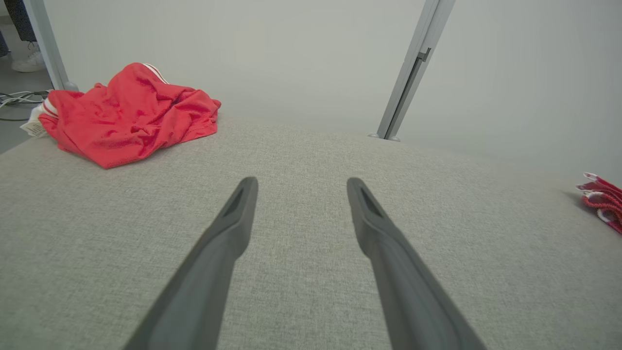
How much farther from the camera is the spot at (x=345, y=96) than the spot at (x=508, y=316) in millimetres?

487

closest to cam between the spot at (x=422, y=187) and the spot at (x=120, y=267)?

spot at (x=120, y=267)

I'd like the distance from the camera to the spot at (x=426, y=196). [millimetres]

302

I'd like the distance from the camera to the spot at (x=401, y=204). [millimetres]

279

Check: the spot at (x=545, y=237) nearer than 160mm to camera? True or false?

false

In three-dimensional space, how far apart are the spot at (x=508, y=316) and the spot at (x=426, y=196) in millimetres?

144

